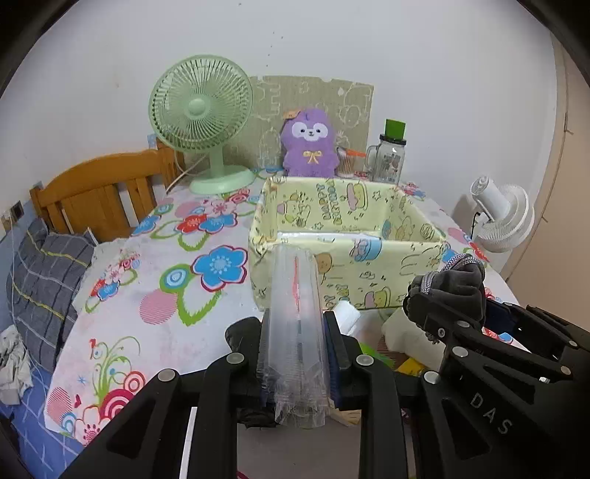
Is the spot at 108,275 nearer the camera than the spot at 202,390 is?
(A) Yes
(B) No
B
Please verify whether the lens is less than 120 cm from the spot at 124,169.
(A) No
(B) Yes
B
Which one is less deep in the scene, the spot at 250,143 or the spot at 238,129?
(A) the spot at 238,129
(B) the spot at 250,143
A
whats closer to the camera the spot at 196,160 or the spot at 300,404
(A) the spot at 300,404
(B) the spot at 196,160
A
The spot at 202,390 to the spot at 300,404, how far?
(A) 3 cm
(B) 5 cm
A
